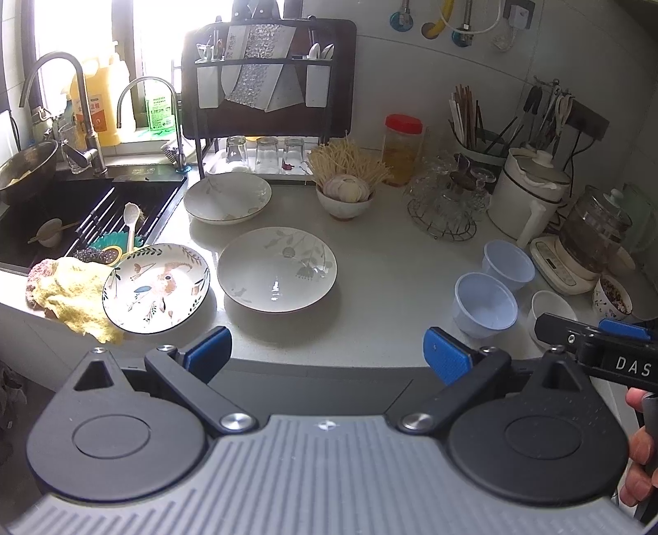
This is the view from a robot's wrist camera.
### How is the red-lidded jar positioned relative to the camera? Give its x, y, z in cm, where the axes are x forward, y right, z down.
(70.7, 18.3, -27.1)

